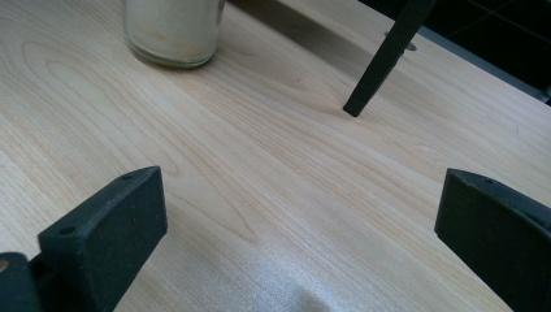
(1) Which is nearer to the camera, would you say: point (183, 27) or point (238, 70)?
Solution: Point (183, 27)
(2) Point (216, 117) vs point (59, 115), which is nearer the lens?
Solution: Point (59, 115)
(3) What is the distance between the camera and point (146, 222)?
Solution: 6.4 centimetres
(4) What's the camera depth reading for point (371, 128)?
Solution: 15.6 centimetres
